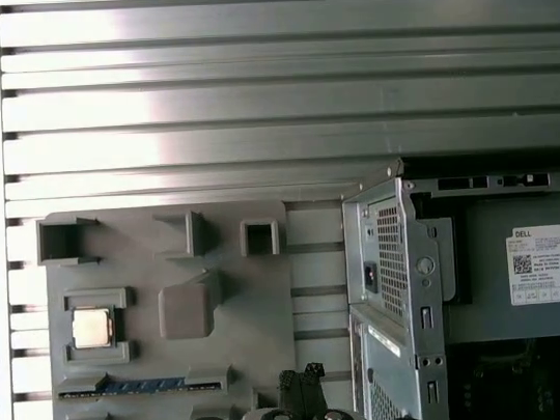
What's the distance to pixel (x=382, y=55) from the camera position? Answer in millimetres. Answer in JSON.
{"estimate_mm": 396}

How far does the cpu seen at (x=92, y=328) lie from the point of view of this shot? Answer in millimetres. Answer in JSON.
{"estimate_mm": 348}

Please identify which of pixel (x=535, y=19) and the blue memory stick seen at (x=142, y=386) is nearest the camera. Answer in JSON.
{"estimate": "blue memory stick seen at (x=142, y=386)"}

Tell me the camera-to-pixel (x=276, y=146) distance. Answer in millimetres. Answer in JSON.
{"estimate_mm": 387}

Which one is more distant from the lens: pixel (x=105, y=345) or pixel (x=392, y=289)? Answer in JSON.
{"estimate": "pixel (x=105, y=345)"}

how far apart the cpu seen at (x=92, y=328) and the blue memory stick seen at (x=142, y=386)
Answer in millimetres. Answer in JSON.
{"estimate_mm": 66}

